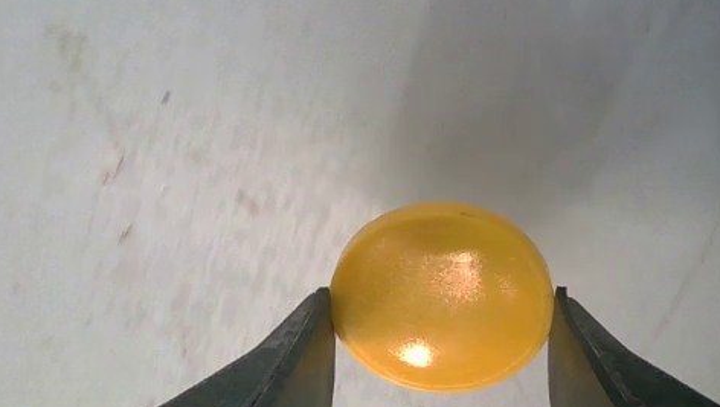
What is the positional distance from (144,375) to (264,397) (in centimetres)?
13.8

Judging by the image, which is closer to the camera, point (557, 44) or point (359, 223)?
point (557, 44)

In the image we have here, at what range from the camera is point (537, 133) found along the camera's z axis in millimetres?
157

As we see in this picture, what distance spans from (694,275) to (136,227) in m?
0.15

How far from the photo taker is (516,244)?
0.14m

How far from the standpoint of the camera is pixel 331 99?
0.16m

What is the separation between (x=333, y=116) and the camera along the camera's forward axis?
0.17 metres

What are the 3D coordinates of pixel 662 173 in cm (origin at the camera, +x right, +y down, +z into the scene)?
(7.6, -0.8, 15.6)

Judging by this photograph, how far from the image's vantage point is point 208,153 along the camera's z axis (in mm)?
175

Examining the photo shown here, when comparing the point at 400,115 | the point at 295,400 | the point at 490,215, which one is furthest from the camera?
the point at 400,115

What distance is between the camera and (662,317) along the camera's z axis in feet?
0.57

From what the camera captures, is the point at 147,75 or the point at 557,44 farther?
the point at 147,75

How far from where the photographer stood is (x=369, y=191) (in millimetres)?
172

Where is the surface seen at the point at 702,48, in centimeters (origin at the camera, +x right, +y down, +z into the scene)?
(7.8, -3.6, 14.2)

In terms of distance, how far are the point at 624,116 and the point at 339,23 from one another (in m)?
0.07

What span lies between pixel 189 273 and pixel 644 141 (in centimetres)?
12.8

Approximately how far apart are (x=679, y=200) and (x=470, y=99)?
6.0 centimetres

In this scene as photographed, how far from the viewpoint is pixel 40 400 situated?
0.740ft

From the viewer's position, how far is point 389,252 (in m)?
0.14

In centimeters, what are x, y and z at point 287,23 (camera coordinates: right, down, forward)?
(-1.6, -4.1, 15.6)

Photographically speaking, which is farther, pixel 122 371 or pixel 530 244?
pixel 122 371

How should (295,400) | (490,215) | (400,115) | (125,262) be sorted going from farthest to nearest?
(125,262), (400,115), (490,215), (295,400)
